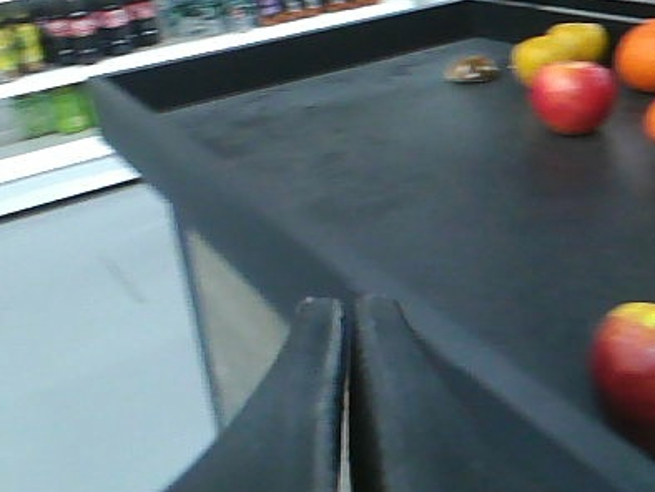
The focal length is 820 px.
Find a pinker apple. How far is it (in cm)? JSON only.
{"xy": [572, 92], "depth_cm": 96.3}
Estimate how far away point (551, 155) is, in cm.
94.9
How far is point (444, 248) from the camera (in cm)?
76.2
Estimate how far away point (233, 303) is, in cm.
113.1
